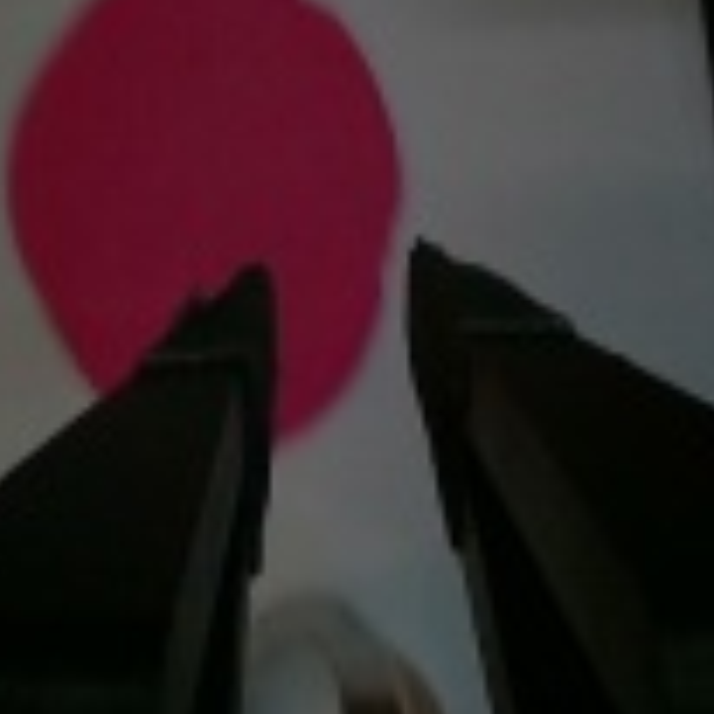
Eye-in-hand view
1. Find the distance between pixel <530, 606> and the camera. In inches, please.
4.7in
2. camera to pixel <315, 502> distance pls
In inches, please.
11.0in
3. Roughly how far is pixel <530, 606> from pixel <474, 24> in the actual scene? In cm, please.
19.7cm
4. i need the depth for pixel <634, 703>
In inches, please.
3.3in
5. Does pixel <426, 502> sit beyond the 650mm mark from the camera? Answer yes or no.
no
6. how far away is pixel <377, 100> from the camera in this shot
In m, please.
0.287m
